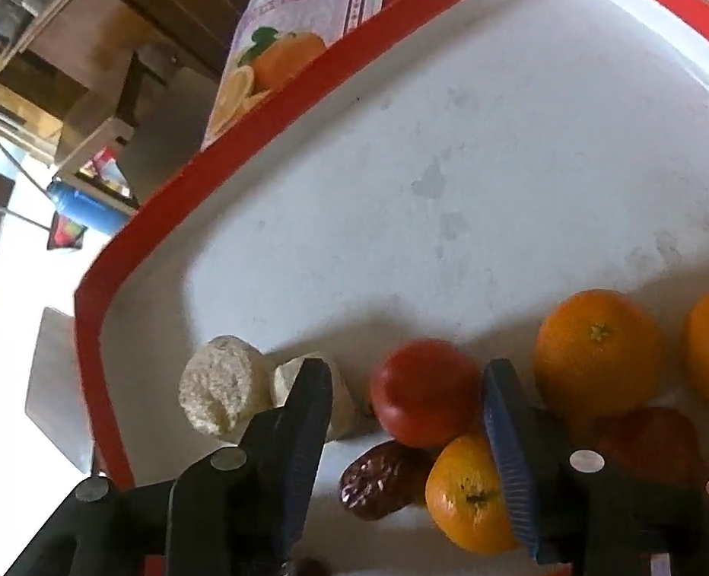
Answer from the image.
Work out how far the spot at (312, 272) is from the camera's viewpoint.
181 mm.
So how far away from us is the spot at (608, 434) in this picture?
102 mm.
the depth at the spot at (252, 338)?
186 mm.
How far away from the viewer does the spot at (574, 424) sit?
107 mm.
